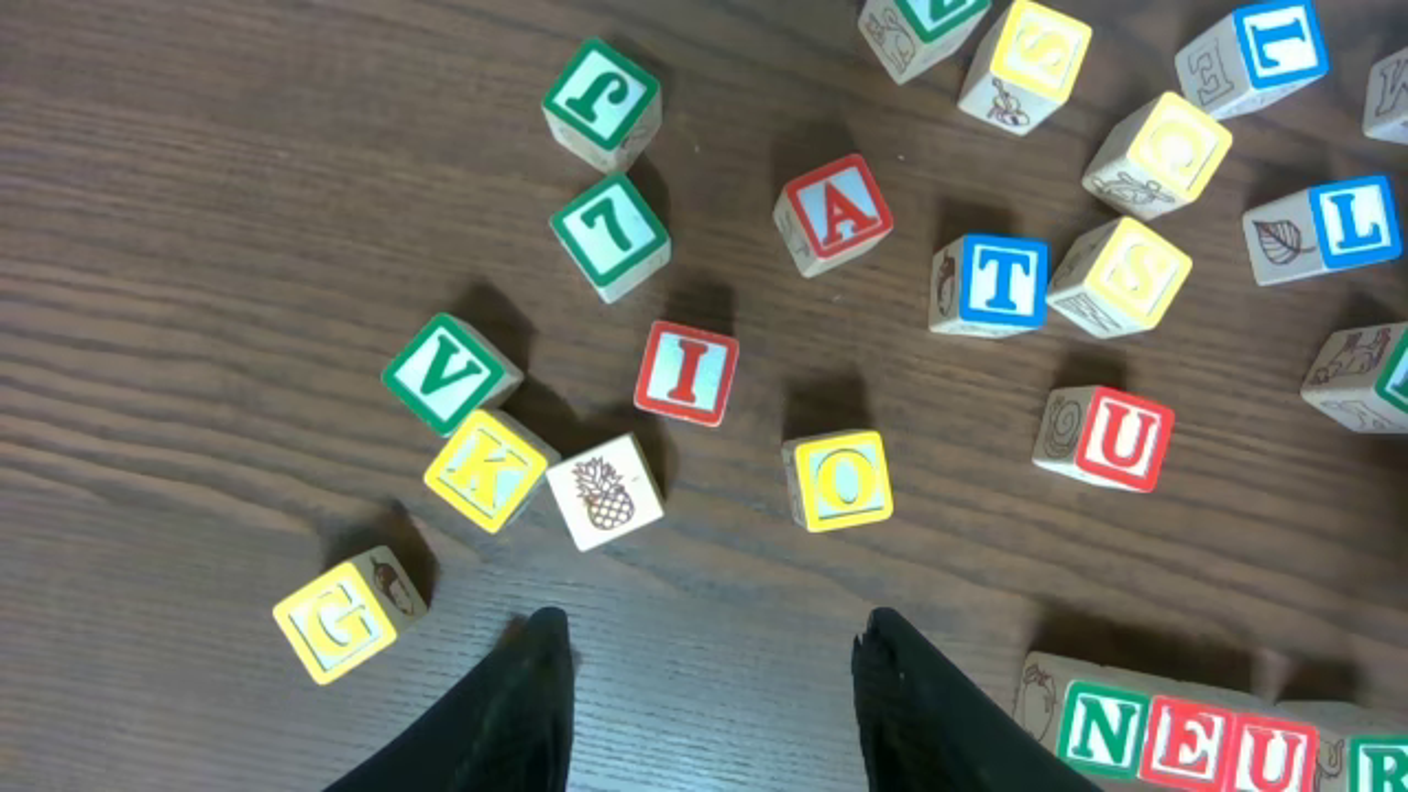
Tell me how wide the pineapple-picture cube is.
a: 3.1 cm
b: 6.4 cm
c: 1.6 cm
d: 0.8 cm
a
